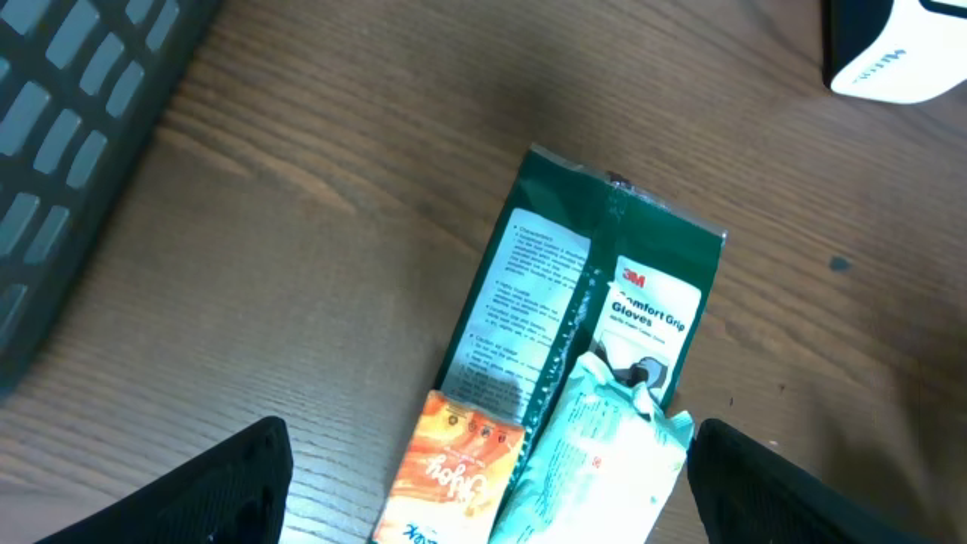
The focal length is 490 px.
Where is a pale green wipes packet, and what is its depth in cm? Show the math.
Pixel: (606, 463)
Edges: (536, 445), (661, 507)
Span in the image = sqrt((661 - 536)^2 + (507 - 445)^2) = 140 px
True span ≈ 7.2 cm
Distance from the camera = focal length * true span / span in the image = 490 * 7.2 / 140 = 25.2 cm
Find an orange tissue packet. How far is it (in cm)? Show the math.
Pixel: (451, 481)
Edges: (401, 465), (499, 502)
Span in the image = sqrt((499 - 401)^2 + (502 - 465)^2) = 105 px
True span ≈ 4.9 cm
Distance from the camera = focal length * true span / span in the image = 490 * 4.9 / 105 = 22.9 cm
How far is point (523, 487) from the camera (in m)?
0.25
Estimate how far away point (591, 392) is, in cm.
25.6
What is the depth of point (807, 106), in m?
0.35
